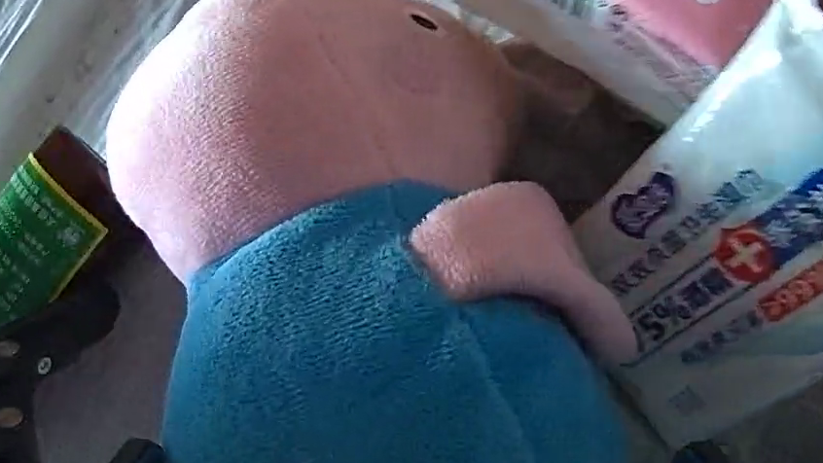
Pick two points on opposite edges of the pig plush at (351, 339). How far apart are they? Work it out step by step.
Actual size ≈ 8.1 cm
Edge pixels: (175, 357), (622, 312)
Apparent size = √((622 − 175)² + (357 − 312)²) = 449 px
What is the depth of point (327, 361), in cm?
9.1
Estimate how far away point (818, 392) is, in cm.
15.9
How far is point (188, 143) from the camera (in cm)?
10.6
